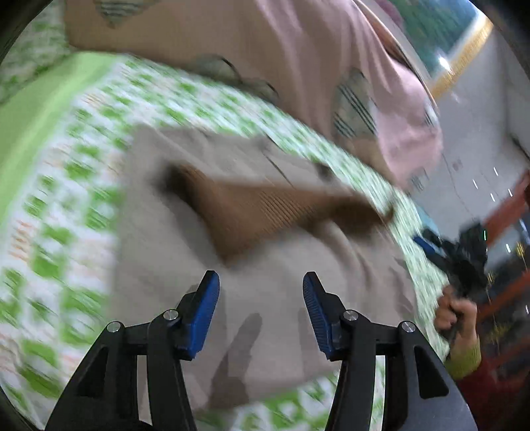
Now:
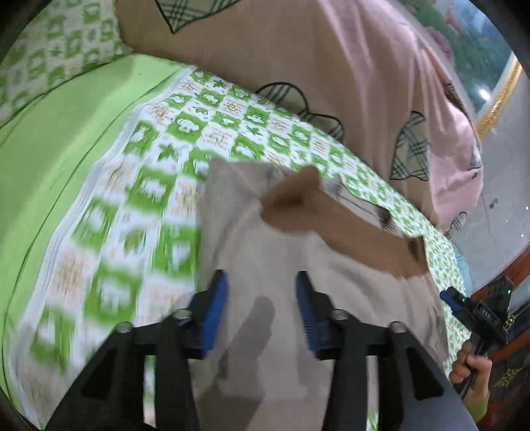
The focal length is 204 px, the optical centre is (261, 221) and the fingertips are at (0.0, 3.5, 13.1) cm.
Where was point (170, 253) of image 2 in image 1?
[98, 212]
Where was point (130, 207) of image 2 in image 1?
[67, 179]
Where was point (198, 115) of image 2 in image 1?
[128, 96]
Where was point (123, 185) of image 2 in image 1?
[62, 162]
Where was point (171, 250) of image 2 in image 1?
[100, 209]
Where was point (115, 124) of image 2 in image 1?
[56, 115]
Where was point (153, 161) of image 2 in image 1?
[87, 140]
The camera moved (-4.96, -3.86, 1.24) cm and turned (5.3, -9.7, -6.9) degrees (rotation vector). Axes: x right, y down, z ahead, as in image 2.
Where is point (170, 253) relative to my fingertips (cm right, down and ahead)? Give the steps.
Same point in image 1: (98, 212)
Lens distortion: too large to triangulate
Estimated depth ≈ 15.8 cm
Right of the camera ≈ -7.6 cm
Down from the camera ≈ 2.7 cm
From the fingertips = (right, down, depth) - fingertips = (-7.6, 2.7, 15.8) - (0.0, 3.5, 13.1) = (-7.6, -0.8, 2.7) cm
Would closing now pinch that exact spot? no
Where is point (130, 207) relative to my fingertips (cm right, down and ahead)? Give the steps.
Same point in image 1: (67, 179)
Lens distortion: too large to triangulate
Estimated depth ≈ 15.6 cm
Right of the camera ≈ -11.8 cm
Down from the camera ≈ -1.2 cm
From the fingertips = (right, down, depth) - fingertips = (-11.8, -1.2, 15.6) - (0.0, 3.5, 13.1) = (-11.8, -4.7, 2.5) cm
Would closing now pinch that exact spot? no
